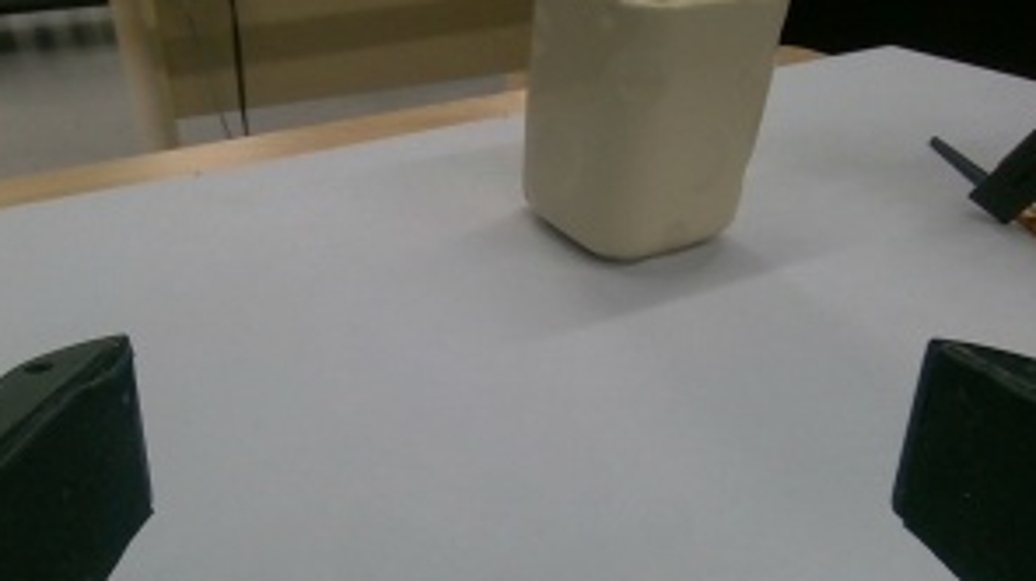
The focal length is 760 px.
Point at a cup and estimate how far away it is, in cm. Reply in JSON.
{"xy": [656, 29], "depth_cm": 27.2}
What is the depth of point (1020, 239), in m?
0.354
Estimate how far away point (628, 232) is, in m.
0.318
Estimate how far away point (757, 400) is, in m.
0.258
